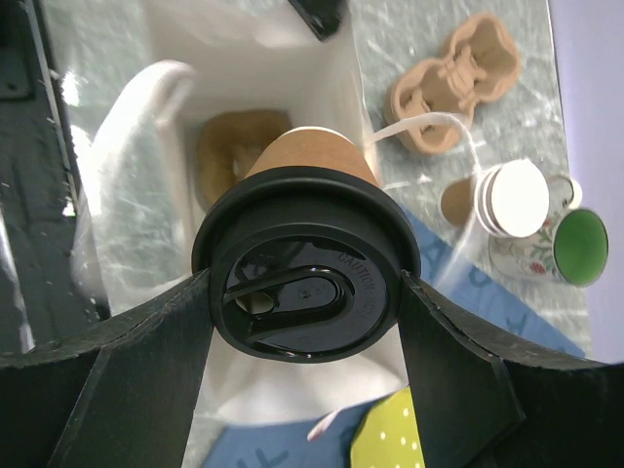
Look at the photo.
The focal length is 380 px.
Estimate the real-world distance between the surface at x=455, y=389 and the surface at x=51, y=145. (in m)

~0.45 metres

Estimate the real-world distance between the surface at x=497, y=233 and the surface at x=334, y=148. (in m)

~0.35 metres

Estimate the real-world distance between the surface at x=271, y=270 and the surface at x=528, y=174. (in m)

~0.42 metres

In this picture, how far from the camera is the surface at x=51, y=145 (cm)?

~39 centimetres

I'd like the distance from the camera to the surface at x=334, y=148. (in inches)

~7 inches

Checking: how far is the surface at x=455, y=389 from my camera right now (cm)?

~8 centimetres

